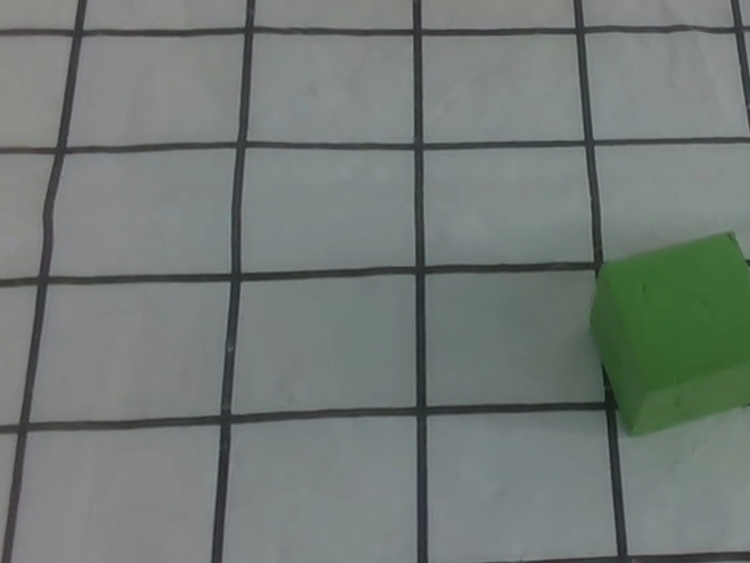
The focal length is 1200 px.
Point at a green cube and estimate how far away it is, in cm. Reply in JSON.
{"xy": [680, 321], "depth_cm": 28.5}
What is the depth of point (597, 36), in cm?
36.7
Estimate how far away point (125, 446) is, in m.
0.30
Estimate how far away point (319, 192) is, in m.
0.34
